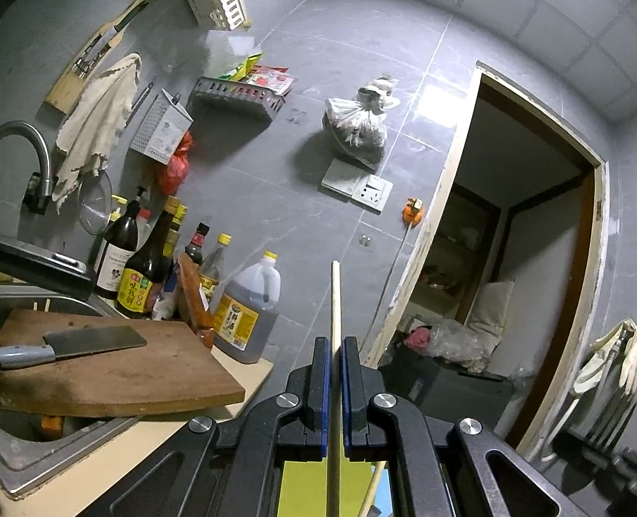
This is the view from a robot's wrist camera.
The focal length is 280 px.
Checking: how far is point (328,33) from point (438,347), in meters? 1.373 m
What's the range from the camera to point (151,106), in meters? 0.527 m
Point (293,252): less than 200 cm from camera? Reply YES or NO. YES
